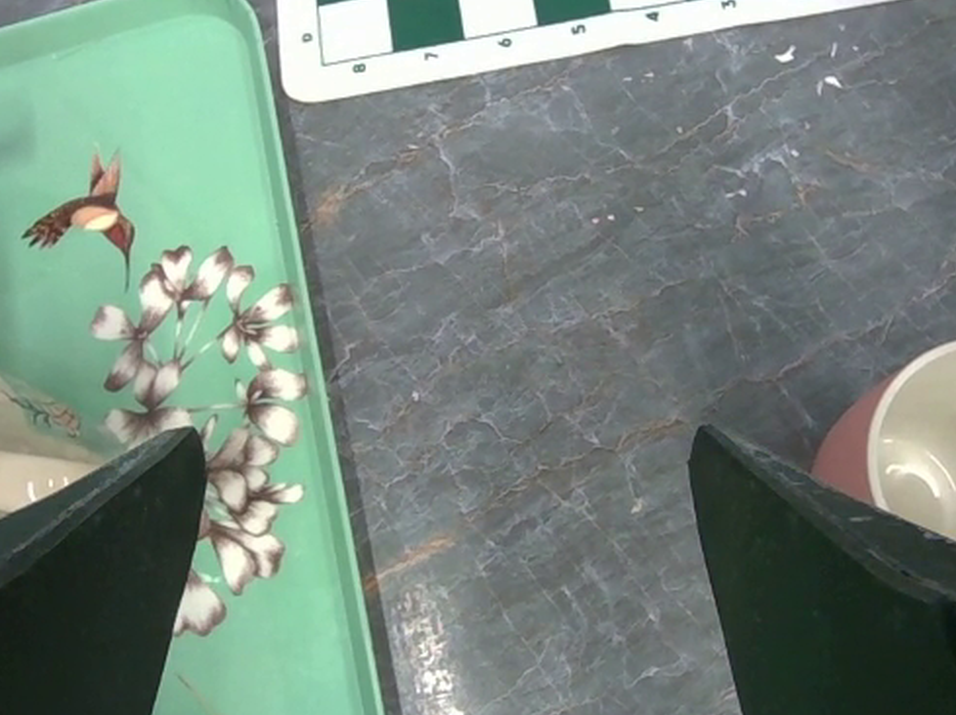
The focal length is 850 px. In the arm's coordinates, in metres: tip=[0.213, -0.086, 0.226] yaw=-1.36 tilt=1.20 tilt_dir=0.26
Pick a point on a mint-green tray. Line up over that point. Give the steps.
Mint-green tray: at (130, 73)
Spot straight below the gripper: (517, 550)
Offset right in the image ≈ -0.196 m
Offset up in the image ≈ 0.245 m
Image right, in the arm's axes = (cos(yaw), sin(yaw)) = (cos(-1.36), sin(-1.36)) = (0.209, -0.978)
Image up, in the arm's axes = (-sin(yaw), cos(yaw)) = (0.978, 0.209)
Move = offset right × image right + offset up × image up = -0.196 × (0.209, -0.978) + 0.245 × (0.978, 0.209) = (0.199, 0.243) m
Goal = tip + move = (0.213, -0.086) + (0.199, 0.243) = (0.412, 0.157) m
Distance to move = √(0.199² + 0.243²) = 0.314 m
Lined up already (within 0.02 m)? 0.314 ≥ 0.02, so no
